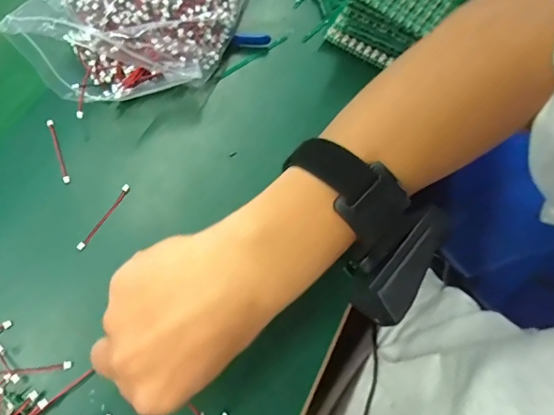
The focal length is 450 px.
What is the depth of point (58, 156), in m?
0.353
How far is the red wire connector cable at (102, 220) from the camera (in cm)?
33.7
